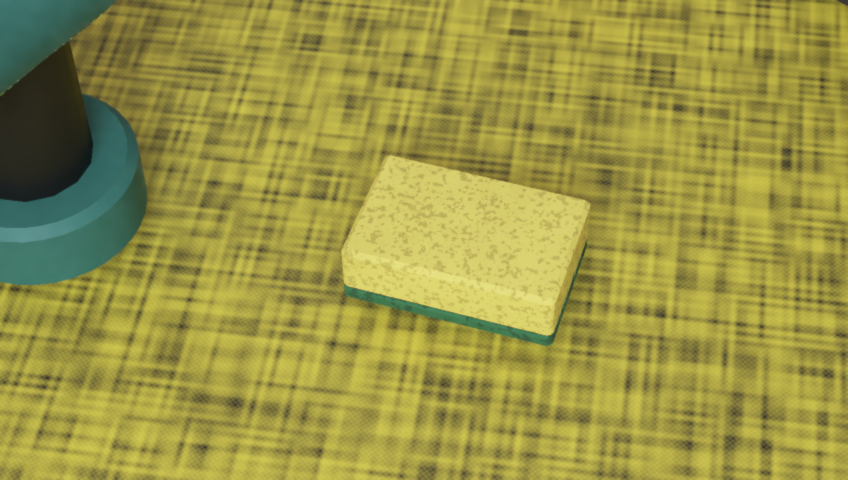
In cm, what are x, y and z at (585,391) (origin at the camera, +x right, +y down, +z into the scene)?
(6.3, 5.9, 67.9)

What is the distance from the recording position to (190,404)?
2.226 ft

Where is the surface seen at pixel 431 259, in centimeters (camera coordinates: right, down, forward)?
(0.3, 0.8, 68.7)

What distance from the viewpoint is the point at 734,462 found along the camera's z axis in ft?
2.155

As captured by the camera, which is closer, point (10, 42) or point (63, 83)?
point (10, 42)

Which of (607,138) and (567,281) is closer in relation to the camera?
(567,281)

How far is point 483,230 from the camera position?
2.283 ft

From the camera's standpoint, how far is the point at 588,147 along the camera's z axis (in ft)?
2.507

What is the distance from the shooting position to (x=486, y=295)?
0.681m

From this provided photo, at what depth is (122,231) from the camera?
0.720m

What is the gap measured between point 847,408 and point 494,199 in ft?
0.528

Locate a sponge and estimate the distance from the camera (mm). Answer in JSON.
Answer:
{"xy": [466, 249], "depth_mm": 690}

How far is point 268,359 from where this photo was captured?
0.692 m

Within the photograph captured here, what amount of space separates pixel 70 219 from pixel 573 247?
201 millimetres

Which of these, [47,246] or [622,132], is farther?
[622,132]

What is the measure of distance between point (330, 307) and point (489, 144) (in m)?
0.112

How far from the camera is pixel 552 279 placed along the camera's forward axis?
2.228 ft

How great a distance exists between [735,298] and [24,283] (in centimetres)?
29.0
